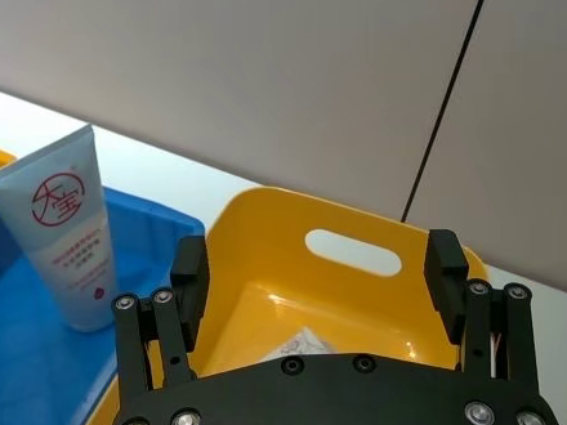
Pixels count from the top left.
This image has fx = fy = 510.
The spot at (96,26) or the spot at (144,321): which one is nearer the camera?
The spot at (144,321).
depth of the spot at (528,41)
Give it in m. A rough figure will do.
0.32 m.
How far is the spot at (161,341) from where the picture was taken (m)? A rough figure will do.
0.14 m.
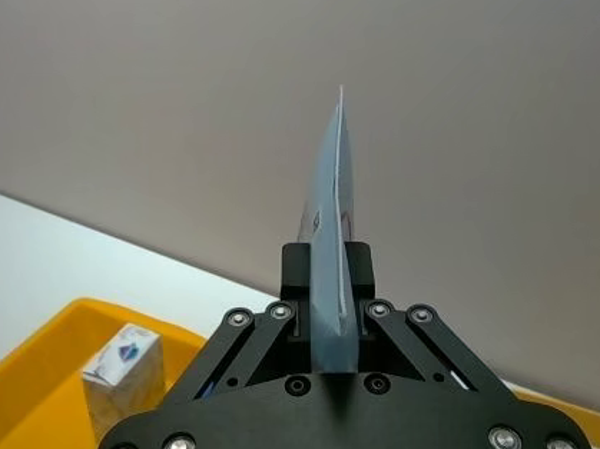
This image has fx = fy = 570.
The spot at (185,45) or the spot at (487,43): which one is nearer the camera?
The spot at (487,43).
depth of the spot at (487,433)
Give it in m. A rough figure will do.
0.12 m.
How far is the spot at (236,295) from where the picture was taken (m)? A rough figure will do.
0.67 m.
